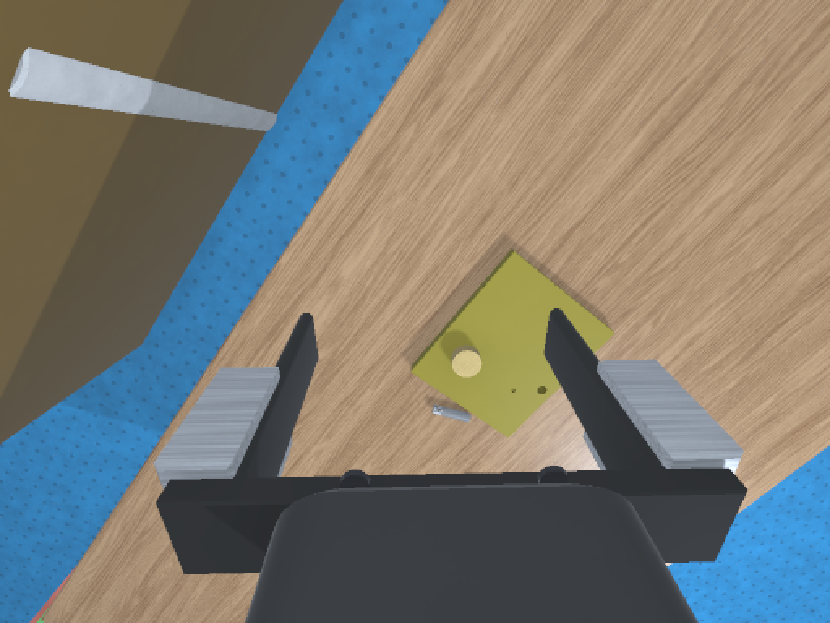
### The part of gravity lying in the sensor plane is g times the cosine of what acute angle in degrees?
69

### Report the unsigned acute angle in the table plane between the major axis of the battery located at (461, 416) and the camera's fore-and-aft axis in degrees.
74

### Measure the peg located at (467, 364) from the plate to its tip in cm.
1.4

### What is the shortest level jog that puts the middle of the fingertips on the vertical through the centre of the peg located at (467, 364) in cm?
15.7

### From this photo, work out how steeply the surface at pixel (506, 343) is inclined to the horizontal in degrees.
0

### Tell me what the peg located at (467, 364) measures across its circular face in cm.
3.1

